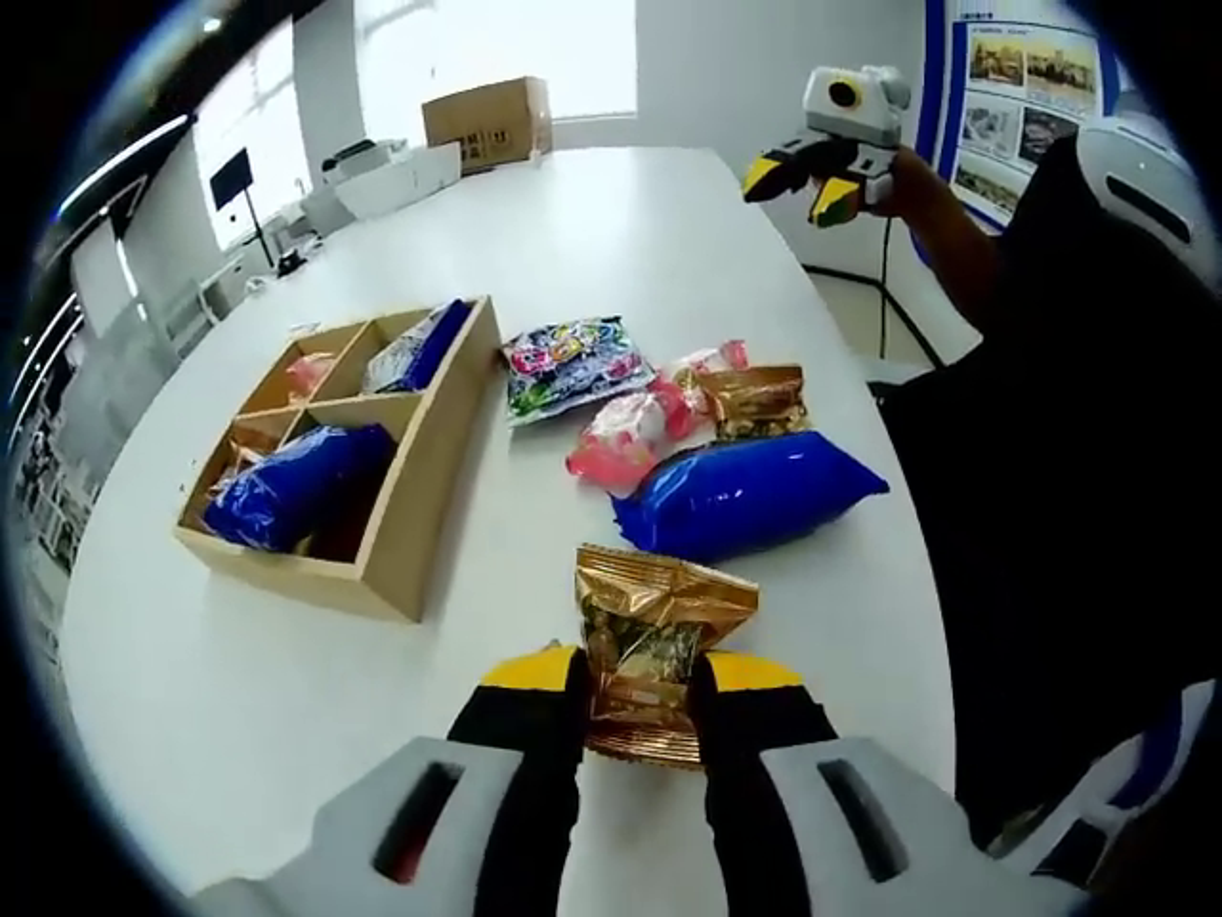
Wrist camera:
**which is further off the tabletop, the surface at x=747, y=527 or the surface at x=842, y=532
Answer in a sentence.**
The surface at x=747, y=527 is higher.

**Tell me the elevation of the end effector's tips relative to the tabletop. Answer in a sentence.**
The drop is 0.030 m.

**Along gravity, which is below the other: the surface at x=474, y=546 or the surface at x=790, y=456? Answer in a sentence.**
It's the surface at x=474, y=546.

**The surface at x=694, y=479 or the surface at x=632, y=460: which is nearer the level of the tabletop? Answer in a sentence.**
The surface at x=632, y=460 is lower.

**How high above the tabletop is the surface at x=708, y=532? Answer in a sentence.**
It's 0.030 m up.

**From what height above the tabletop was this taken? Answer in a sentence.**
The camera is at 0.158 m.

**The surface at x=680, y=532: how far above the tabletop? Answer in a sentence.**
Its height is 0.032 m.

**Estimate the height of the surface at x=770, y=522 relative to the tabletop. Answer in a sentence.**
Its height is 0.028 m.

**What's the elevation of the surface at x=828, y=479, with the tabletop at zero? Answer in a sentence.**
Its height is 0.038 m.

